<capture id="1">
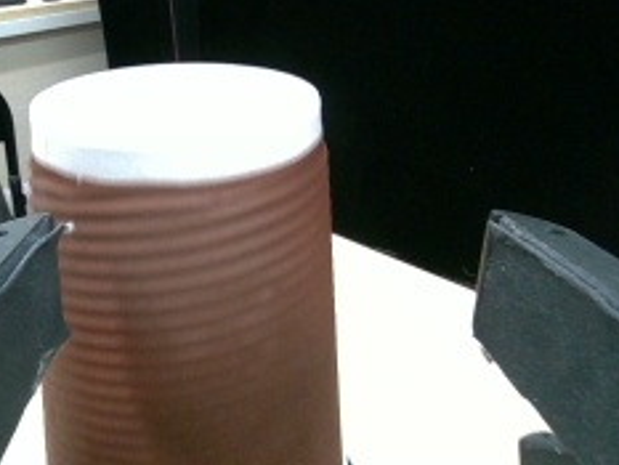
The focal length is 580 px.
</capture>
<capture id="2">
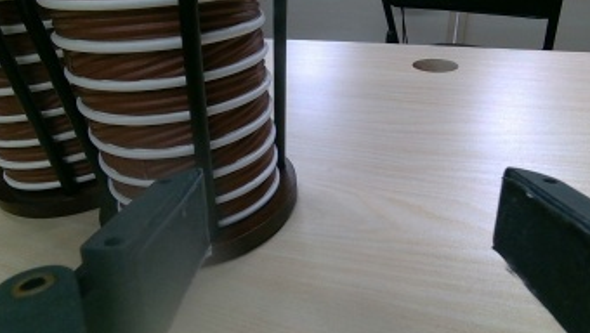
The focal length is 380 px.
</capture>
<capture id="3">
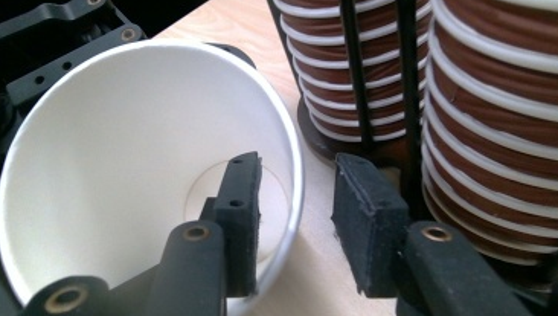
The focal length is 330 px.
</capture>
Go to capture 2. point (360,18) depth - 153 cm
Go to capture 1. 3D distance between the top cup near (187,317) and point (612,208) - 102 cm
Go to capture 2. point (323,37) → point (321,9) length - 11 cm
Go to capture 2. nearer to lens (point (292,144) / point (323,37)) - point (292,144)
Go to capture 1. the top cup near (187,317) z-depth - 11 cm
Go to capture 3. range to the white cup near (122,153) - 13 cm
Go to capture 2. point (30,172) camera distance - 22 cm
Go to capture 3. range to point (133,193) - 15 cm
